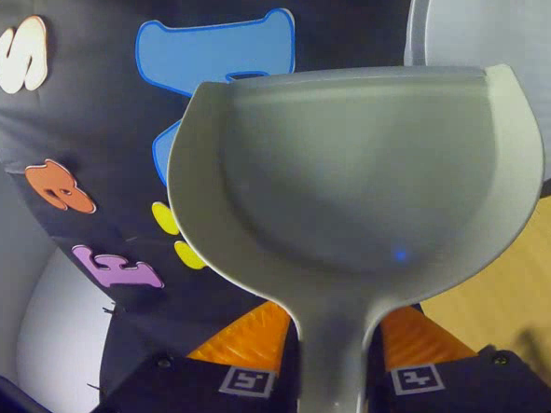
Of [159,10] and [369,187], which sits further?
[159,10]

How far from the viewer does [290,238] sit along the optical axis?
177mm

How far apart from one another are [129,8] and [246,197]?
0.445 metres

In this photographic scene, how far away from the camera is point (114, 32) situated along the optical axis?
37.5cm

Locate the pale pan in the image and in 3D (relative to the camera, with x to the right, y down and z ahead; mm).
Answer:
(353, 184), at (46, -15, 171)

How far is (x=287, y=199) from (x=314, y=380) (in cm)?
11.9

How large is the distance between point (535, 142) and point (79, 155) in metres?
0.751

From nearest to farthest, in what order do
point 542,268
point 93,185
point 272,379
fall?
point 272,379 < point 542,268 < point 93,185

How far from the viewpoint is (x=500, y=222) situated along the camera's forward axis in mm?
111

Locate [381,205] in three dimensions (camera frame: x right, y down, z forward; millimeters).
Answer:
(60, 0, 163)

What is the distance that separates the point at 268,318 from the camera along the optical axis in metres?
0.130

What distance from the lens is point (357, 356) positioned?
0.342 feet

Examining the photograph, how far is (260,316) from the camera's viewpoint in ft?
0.429

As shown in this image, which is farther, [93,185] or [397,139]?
[93,185]

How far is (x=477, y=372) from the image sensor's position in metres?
0.060

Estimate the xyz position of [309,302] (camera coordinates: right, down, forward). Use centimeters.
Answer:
(1.4, 5.2, 13.6)

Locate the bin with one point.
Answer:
[527, 16]

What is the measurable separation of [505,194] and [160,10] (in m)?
0.510

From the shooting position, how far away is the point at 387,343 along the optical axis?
0.322ft
